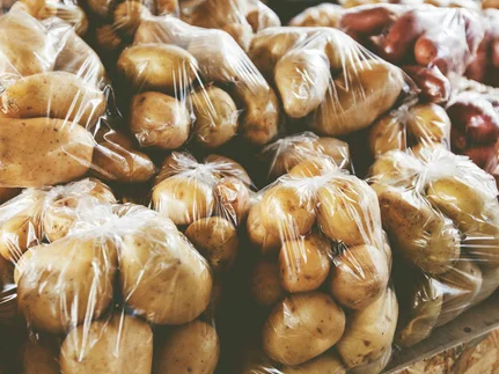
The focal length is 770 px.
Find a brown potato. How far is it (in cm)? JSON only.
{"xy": [302, 328], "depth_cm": 76.6}
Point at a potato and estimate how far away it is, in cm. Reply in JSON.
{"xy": [24, 151], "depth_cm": 78.9}
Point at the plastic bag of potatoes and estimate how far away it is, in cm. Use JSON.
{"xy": [39, 111], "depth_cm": 81.2}
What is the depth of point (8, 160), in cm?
78.5
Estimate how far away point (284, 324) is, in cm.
77.6
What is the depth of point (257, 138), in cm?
95.4
